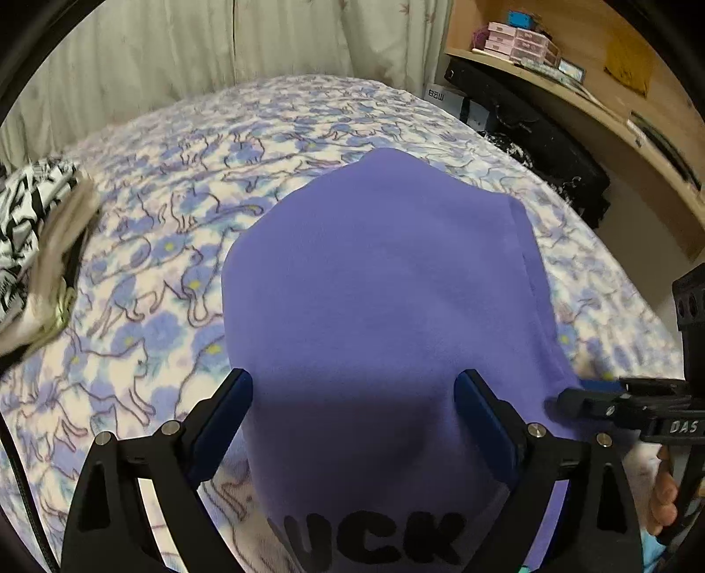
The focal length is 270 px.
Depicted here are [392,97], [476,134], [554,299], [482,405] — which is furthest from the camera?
[392,97]

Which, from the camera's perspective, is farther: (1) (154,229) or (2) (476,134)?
(2) (476,134)

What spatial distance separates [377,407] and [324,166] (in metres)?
0.356

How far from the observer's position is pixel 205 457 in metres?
0.064

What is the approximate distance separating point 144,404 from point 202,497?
88mm

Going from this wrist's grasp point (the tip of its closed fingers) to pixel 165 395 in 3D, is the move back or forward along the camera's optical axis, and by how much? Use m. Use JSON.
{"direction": "forward", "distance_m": 0.039}

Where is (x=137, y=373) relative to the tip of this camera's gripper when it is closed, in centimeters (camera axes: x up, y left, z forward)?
(-2.9, 18.3, 4.3)

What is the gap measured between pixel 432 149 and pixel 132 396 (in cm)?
58.0

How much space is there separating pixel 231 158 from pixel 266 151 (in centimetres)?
5.8

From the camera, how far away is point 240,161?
1.195 feet

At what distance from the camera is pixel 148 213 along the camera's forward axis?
285mm

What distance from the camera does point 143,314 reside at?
207mm

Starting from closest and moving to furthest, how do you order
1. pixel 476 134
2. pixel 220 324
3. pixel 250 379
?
1. pixel 250 379
2. pixel 220 324
3. pixel 476 134

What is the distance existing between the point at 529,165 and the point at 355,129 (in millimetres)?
639

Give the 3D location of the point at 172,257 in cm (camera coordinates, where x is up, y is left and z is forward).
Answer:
(4.5, 19.6, 24.8)

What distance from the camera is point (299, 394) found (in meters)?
0.111

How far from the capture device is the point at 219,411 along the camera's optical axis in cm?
7.9

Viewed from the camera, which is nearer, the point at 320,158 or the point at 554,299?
the point at 554,299

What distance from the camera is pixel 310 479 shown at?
3.90 inches

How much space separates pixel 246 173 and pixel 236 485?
37.5 centimetres

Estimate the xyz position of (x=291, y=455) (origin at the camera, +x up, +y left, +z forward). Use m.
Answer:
(-0.069, 0.026, 0.103)

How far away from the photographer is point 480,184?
39.3 cm

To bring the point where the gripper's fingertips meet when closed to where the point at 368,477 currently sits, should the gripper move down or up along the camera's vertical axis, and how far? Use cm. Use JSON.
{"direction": "down", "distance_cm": 4.2}

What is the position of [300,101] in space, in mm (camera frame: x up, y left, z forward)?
(512, 131, 559)

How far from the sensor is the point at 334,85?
0.686 m

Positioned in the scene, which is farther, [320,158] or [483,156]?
[483,156]

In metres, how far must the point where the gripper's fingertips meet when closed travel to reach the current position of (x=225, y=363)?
0.118
